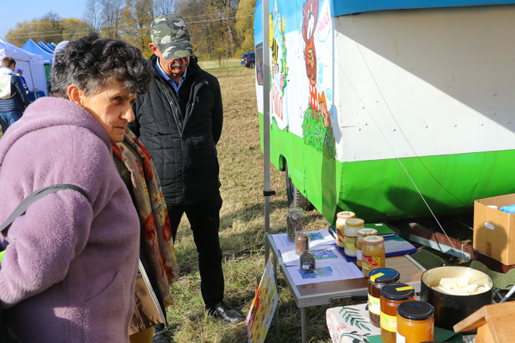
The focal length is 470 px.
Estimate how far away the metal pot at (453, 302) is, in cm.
168.0
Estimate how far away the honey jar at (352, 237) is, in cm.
252.3
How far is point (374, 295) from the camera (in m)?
1.815
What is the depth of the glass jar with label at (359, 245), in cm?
236.9
